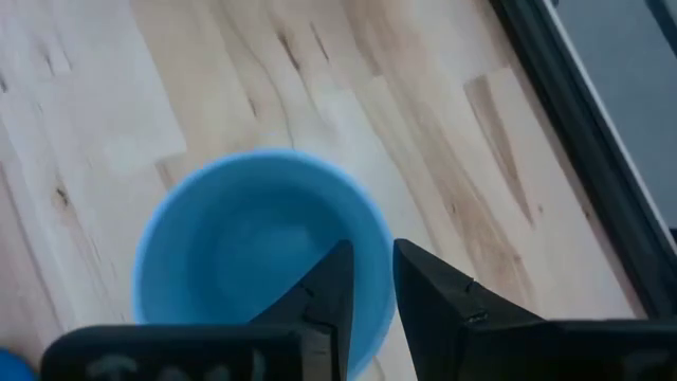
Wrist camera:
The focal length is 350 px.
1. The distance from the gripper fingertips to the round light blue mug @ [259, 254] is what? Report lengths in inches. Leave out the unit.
3.6
